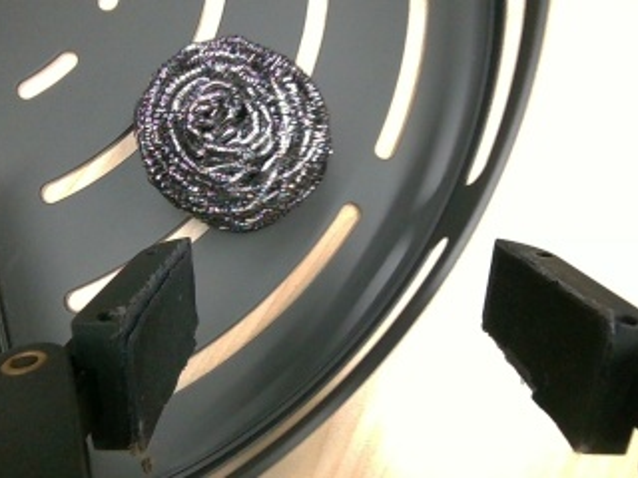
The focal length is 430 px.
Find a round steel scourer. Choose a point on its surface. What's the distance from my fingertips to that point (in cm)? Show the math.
Where the fingertips would meet: at (340, 267), depth ≈ 11.4 cm
Round steel scourer: at (230, 110), depth ≈ 12.3 cm
Forward = object depth - fingertip depth = 12.3 - 11.4 = 0.9 cm
Right of the fingertips ≈ -3.0 cm
Down from the fingertips ≈ -4.4 cm
Distance = √(forward² + right² + down²) = √(0.9² + (-3.0)² + (-4.4)²) = 5.4 cm
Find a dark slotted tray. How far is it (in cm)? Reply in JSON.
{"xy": [64, 241], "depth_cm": 15.6}
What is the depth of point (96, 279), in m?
0.155
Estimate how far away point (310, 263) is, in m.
0.159
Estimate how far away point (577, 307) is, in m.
0.072
